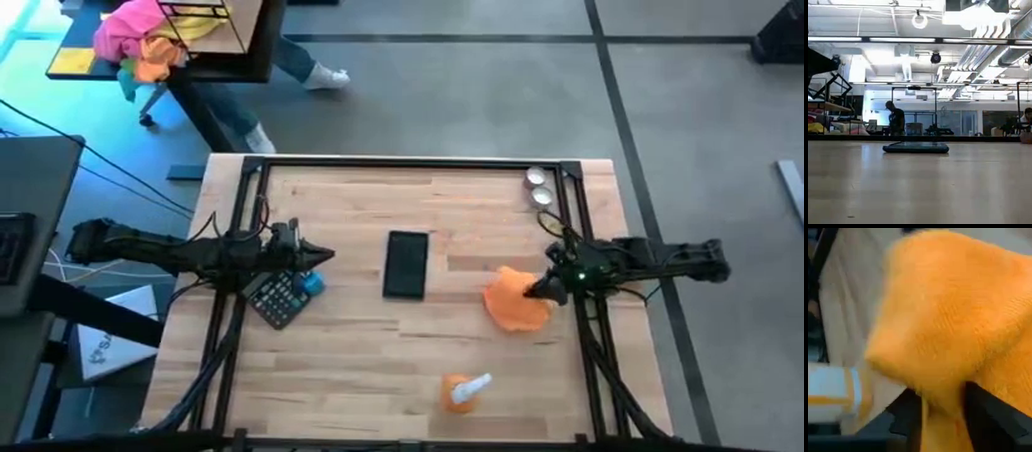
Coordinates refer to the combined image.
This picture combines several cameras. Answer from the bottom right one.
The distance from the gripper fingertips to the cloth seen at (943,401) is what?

About 15 mm from the cloth seen at (943,401).

